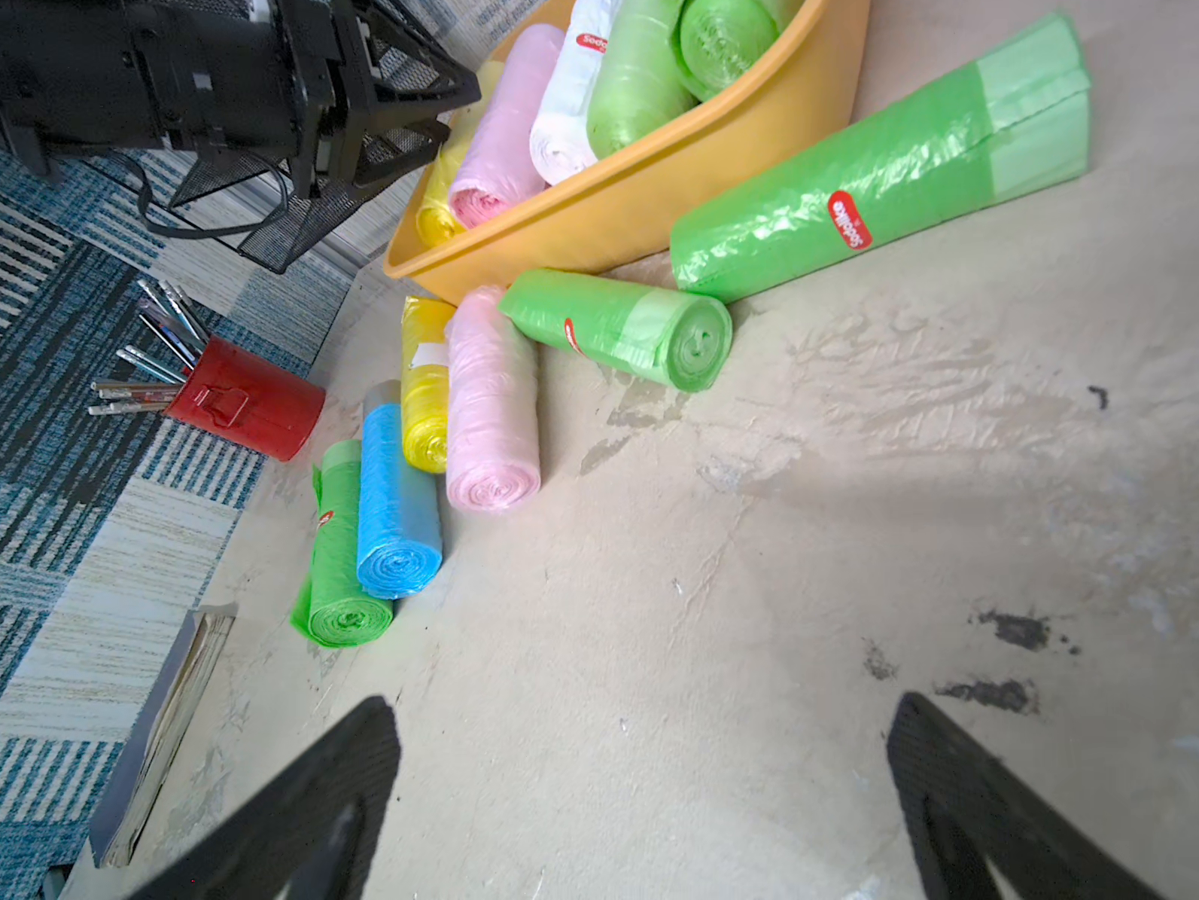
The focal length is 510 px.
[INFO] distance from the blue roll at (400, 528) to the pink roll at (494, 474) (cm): 8
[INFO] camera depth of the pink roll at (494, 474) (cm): 27
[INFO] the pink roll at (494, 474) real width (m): 0.05
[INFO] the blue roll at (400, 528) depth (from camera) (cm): 30
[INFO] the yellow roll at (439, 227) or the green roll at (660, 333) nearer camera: green roll
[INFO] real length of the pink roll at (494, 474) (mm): 141
